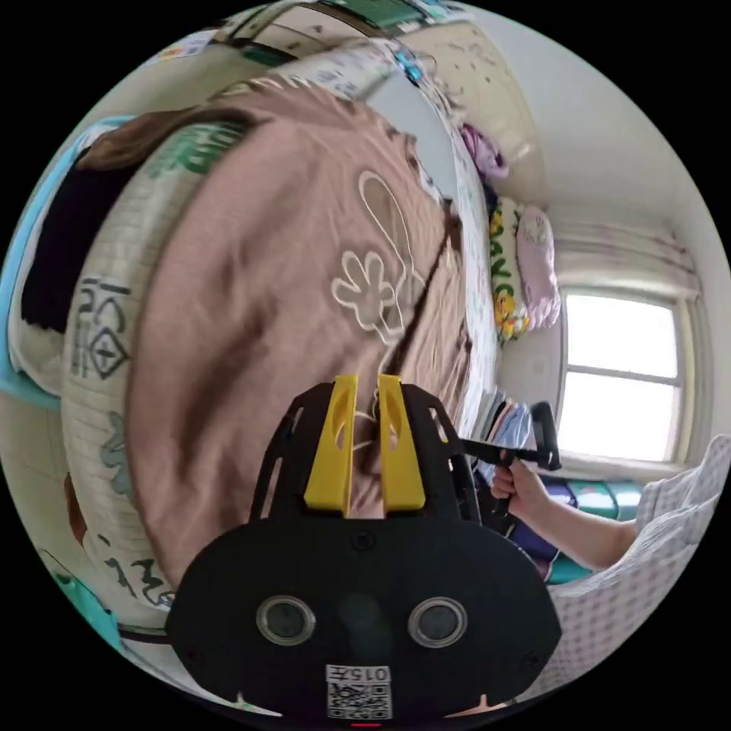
Order the point at (368, 234) and the point at (304, 452) by distance to the camera: which is closest?
Answer:
the point at (304, 452)
The point at (223, 215) vs the point at (444, 196): is the first one nearer the camera? (yes/no)
Answer:
yes
What's the distance to the point at (237, 513) from the camera position?
Answer:
11.3 cm
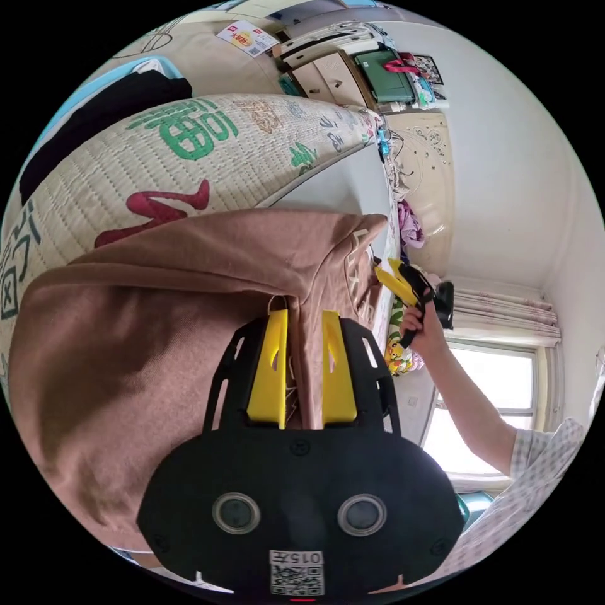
Order the point at (210, 208) and the point at (395, 190) by distance to the camera: which is closest?
Answer:
the point at (210, 208)
The point at (173, 416) vs the point at (324, 175): is the first one nearer the camera? (yes/no)
Answer:
yes
What's the distance to the point at (206, 315) from the camera position?
Answer:
10.5 cm
